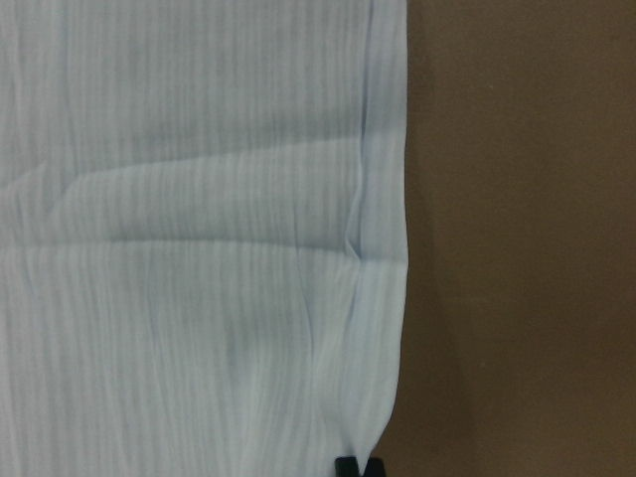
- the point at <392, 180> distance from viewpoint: 168 millimeters
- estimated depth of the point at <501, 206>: 168 millimeters
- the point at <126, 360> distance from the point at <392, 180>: 122 millimeters
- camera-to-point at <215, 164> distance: 173 millimeters
